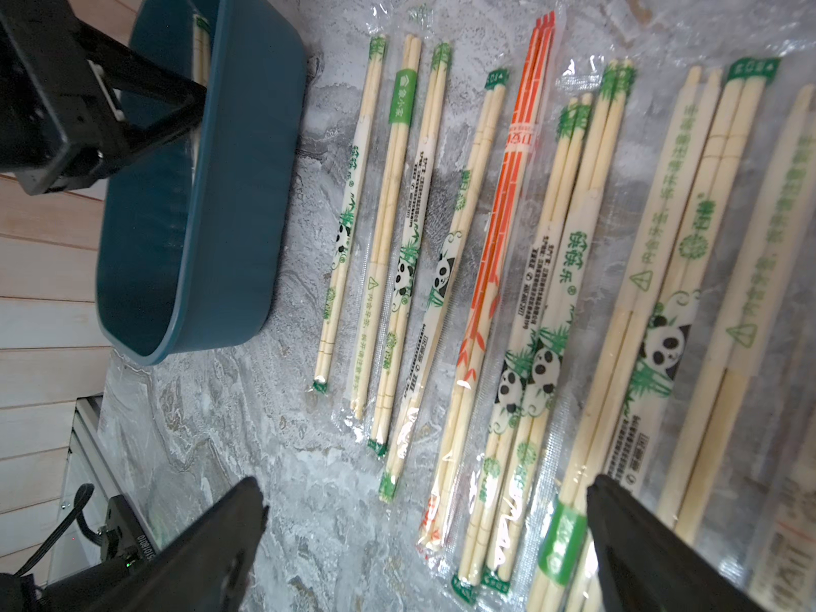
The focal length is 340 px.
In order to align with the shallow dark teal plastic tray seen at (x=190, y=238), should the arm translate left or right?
left
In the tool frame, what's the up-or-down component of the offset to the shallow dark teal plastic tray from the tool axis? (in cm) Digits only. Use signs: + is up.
3.4
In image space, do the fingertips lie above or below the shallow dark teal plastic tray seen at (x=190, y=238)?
below
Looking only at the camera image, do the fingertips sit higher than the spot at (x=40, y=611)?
yes
